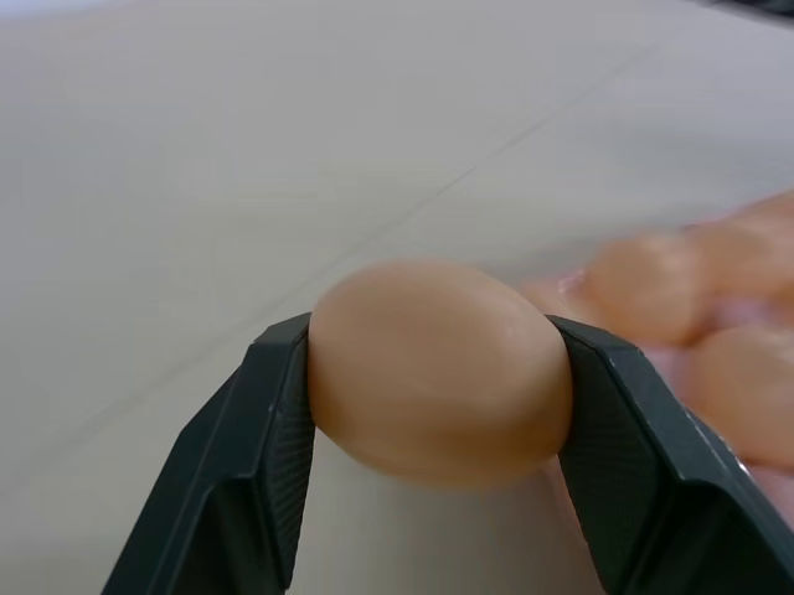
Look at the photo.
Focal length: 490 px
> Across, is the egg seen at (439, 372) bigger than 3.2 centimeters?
yep
